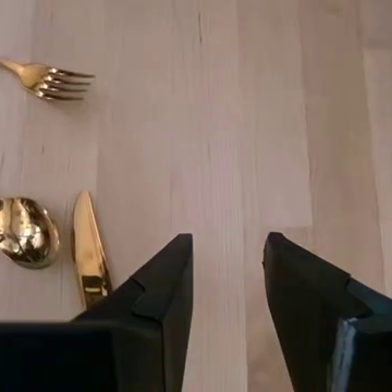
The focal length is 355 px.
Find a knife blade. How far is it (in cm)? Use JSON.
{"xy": [89, 261], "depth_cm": 20.9}
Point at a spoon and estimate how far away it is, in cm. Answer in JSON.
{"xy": [23, 233], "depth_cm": 19.5}
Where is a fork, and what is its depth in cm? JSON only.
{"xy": [45, 79], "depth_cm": 22.7}
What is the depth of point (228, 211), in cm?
22.7
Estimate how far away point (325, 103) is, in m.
0.25
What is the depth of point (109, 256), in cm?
21.4
